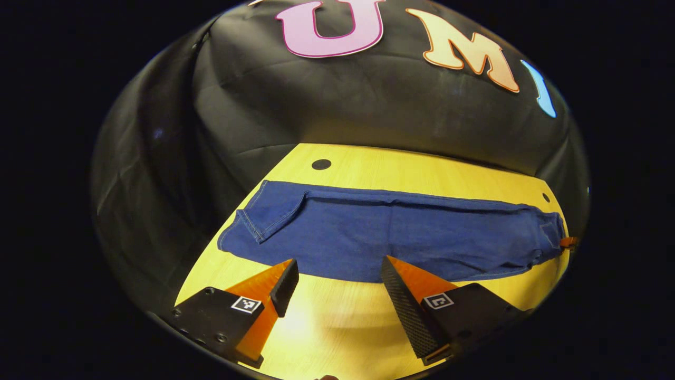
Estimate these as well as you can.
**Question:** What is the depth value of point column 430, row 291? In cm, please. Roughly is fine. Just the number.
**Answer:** 8

